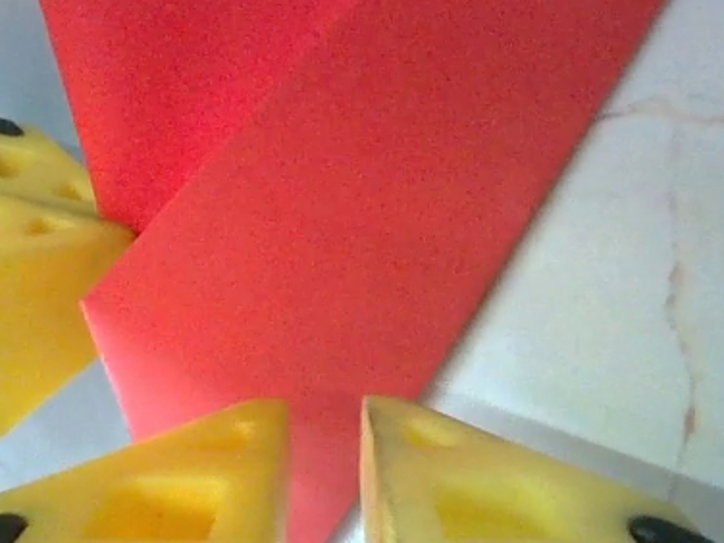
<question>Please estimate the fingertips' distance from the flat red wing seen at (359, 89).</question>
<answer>Approximately 4.3 cm.</answer>
